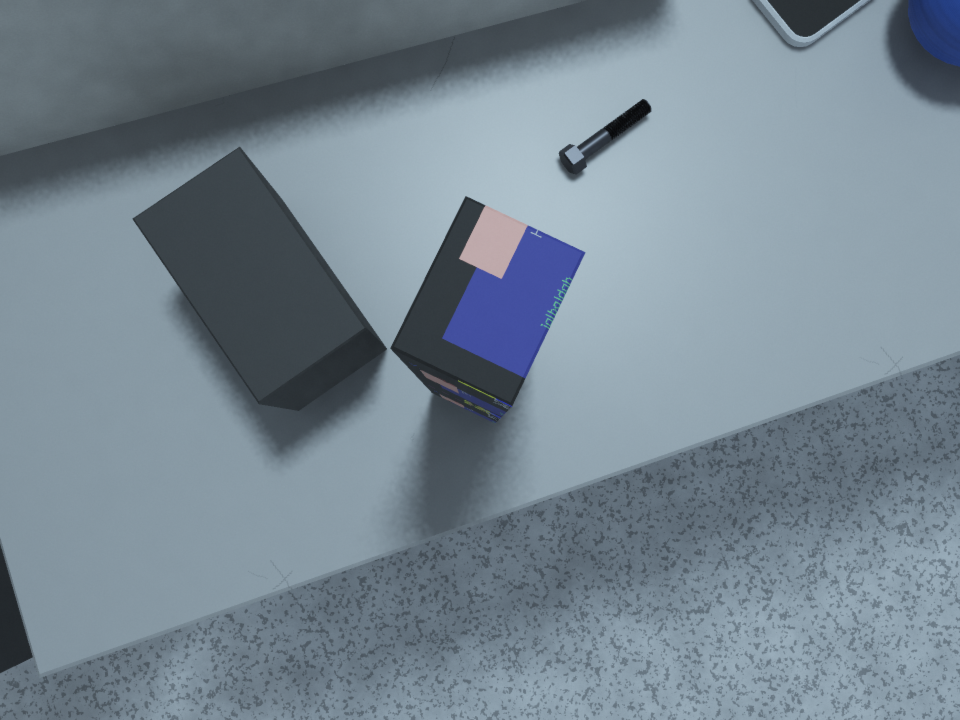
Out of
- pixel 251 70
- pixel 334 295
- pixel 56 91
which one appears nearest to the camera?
pixel 334 295

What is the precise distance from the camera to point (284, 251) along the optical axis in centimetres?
33.7

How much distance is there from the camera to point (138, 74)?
14.97 inches

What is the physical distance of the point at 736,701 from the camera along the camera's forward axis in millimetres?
1236

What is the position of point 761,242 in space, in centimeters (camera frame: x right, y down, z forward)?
(13.9, -5.8, 41.6)

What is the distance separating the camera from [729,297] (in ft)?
1.357

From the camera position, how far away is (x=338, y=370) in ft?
1.237

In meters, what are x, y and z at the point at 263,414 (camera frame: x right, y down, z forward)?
(-0.104, 0.026, 0.407)

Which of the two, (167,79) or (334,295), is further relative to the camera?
(167,79)

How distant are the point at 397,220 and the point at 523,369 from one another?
0.224m

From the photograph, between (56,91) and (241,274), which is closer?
(241,274)

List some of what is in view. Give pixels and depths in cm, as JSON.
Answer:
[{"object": "bolt", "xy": [602, 138], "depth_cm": 41.1}]

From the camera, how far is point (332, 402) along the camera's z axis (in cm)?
40.8

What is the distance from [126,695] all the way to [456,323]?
1.248m

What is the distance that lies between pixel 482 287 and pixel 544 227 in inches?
8.34

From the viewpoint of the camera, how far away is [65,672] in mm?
1237

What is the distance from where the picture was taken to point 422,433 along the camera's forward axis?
1.334 ft
